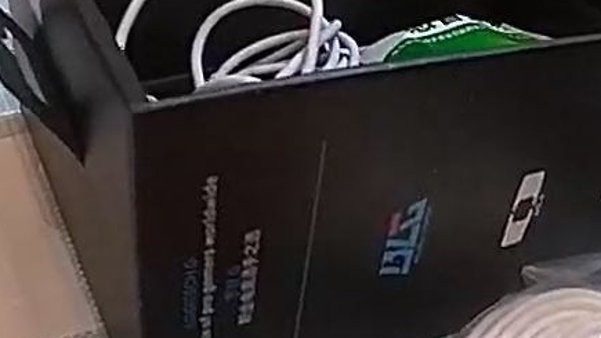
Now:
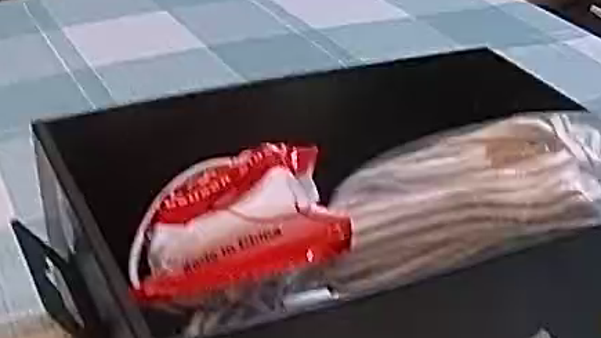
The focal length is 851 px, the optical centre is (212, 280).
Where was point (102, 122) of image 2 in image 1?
out of view
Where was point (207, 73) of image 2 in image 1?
out of view
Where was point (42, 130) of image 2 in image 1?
out of view
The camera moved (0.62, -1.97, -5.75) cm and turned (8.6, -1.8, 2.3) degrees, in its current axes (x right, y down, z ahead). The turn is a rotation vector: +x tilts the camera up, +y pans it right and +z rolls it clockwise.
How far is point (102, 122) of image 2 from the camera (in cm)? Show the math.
In image 1: out of view, so can't triangulate
Estimated depth ≈ 26.7 cm
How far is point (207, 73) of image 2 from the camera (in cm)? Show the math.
In image 1: out of view, so can't triangulate
Estimated depth ≈ 47.0 cm
